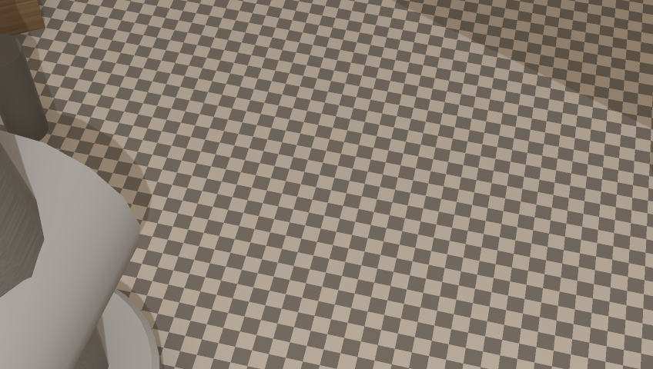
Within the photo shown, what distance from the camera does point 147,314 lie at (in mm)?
623

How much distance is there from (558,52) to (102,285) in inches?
17.03

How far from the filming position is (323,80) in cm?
73.8

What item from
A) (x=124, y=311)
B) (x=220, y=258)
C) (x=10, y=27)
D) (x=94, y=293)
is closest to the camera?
(x=94, y=293)

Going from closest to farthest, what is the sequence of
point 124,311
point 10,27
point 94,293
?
point 94,293
point 124,311
point 10,27

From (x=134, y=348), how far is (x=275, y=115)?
22.0cm

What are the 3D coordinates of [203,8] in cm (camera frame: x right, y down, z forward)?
(-9.7, -14.0, 77.8)

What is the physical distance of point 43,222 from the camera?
449mm

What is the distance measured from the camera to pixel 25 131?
68.4 centimetres

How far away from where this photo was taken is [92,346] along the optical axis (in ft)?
1.717

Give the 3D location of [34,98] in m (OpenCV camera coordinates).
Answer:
(-0.200, -0.059, 0.670)

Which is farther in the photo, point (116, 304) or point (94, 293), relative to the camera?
point (116, 304)

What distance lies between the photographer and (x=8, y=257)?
42.0cm

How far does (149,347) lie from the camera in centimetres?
57.2

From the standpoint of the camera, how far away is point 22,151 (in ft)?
1.515

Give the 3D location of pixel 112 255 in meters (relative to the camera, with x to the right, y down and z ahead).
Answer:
(-0.105, 0.035, 0.480)

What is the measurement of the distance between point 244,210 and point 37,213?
236 mm

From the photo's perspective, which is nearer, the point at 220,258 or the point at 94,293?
the point at 94,293

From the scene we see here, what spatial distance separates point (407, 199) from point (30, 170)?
295mm

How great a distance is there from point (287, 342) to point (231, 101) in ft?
0.655

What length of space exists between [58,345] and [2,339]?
0.104 feet

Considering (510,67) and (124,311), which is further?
(510,67)

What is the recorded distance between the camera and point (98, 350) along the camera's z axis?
0.537 metres
